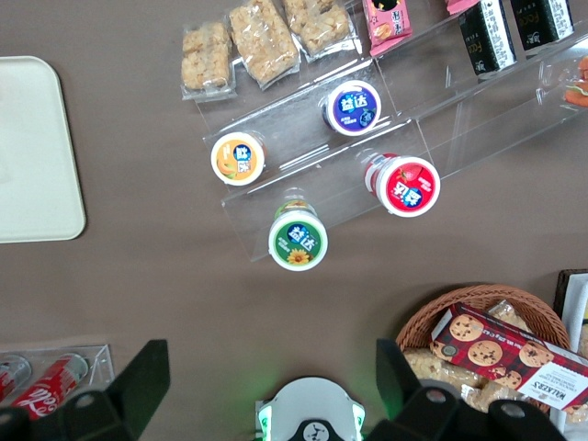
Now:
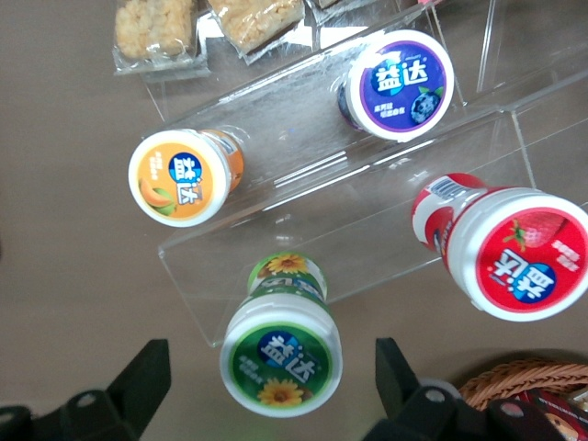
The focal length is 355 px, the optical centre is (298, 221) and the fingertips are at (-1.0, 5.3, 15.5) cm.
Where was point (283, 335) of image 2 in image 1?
[299, 226]
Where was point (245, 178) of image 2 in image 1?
[267, 162]
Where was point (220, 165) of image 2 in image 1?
[260, 151]
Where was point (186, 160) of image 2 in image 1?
[242, 148]
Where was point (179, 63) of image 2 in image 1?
[222, 92]
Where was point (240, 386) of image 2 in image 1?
[279, 254]
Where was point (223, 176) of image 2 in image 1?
[261, 157]
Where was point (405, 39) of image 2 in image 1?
[355, 84]
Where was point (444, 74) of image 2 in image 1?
[375, 102]
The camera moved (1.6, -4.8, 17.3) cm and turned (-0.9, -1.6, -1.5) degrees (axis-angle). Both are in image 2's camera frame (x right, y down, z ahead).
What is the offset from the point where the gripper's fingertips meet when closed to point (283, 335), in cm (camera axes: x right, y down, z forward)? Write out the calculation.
Same point in image 1: (299, 226)
Lens distortion: small
With the camera's turn undone = (299, 226) rotated by (0.9, 1.6, 1.5) degrees = (309, 221)
Shift in y = 221 - 335 = -114 px
Pixels from centre = 221 - 221 = 0 px
Depth = (focal length × move down - pixels from centre × move ahead) / shift = (355 × (-4.8) - 0 × 17.3) / (-114) = (-1704 - 0) / (-114) = -1704 / (-114) = 14.9 cm
Right of the camera = (x - centre x) × depth / focal length = (283 - 298) × 14.9 / 355 = -0.6 cm
Down from the camera = (y - centre y) × depth / focal length = (335 - 221) × 14.9 / 355 = 4.8 cm
From the fingertips = (right, down, depth) - fingertips = (-0.6, 4.8, 14.9) - (-1.0, 5.3, 15.5) = (0.4, -0.5, -0.6) cm
Between the fingers? yes
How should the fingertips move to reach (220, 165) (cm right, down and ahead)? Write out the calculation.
Same point in image 1: (260, 151)
Lens distortion: small
With the camera's turn undone = (260, 151) rotated by (0.9, 1.6, 1.5) degrees = (272, 145)
Shift in x = 272 - 220 = 52 px
Pixels from centre = 272 - 298 = -26 px
Depth = (focal length × move right - pixels from centre × move ahead) / shift = (355 × 1.6 - (-26) × 17.3) / 52 = (568 - (-449.8)) / 52 = 1017.8 / 52 = 19.6 cm
Right of the camera = (x - centre x) × depth / focal length = (220 - 298) × 19.6 / 355 = -4.3 cm
Down from the camera = (y - centre y) × depth / focal length = (165 - 221) × 19.6 / 355 = -3.1 cm
From the fingertips = (right, down, depth) - fingertips = (-4.3, -3.1, 19.6) - (-1.0, 5.3, 15.5) = (-3.3, -8.4, 4.1) cm
Between the fingers? no
